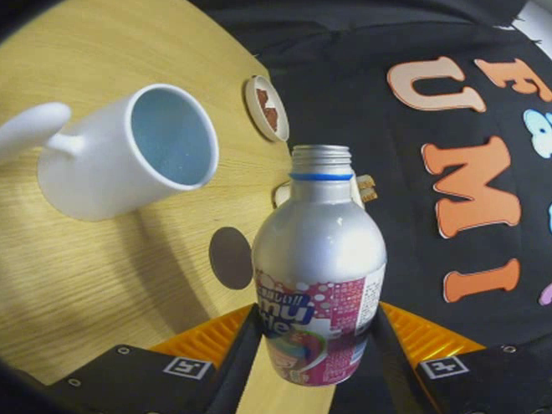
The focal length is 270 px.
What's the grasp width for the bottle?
6.0 cm
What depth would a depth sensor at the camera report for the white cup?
9.9 cm
